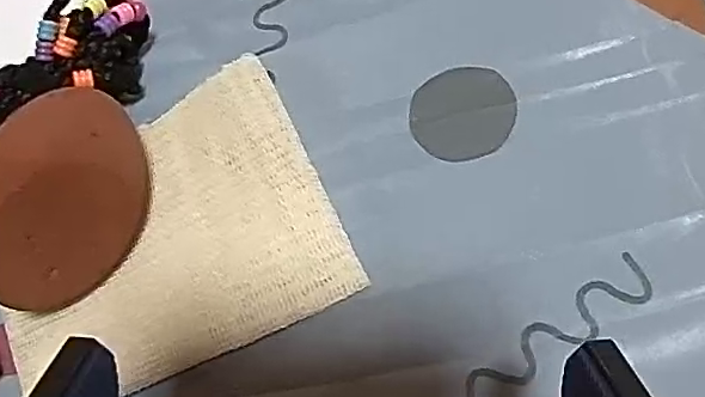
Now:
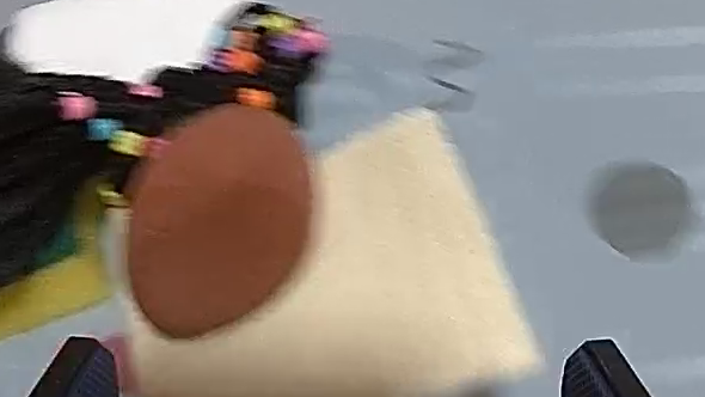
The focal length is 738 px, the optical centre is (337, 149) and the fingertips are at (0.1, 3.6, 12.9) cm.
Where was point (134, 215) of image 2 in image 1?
out of view
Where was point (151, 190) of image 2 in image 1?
out of view
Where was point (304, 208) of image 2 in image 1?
[136, 173]
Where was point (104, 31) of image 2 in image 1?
out of view
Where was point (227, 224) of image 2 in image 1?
[49, 204]
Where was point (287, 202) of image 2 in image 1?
[106, 173]
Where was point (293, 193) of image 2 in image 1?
[115, 162]
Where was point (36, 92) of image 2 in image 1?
out of view
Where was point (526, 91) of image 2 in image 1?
[348, 18]
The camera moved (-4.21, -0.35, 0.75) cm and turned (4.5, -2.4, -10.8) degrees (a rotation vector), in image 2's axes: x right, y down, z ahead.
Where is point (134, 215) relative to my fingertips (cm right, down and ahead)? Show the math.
Same point in image 1: out of view, so can't triangulate
Estimated depth ≈ 16.9 cm
Right of the camera ≈ -4.8 cm
Down from the camera ≈ 1.6 cm
Offset = (right, down, depth) - fingertips = (-4.8, 1.6, 16.9) - (0.1, 3.6, 12.9) = (-4.9, -2.0, 4.0) cm
Between the fingers? no
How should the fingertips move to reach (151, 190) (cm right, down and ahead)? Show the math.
Same point in image 1: out of view, so can't triangulate
Estimated depth ≈ 17.2 cm
Right of the camera = (x - centre x) × depth / focal length = (151 - 337) × 17.2 / 738 = -4.3 cm
Down from the camera = (y - centre y) × depth / focal length = (190 - 149) × 17.2 / 738 = 1.0 cm
Offset = (right, down, depth) - fingertips = (-4.3, 1.0, 17.2) - (0.1, 3.6, 12.9) = (-4.4, -2.6, 4.3) cm
Between the fingers? no
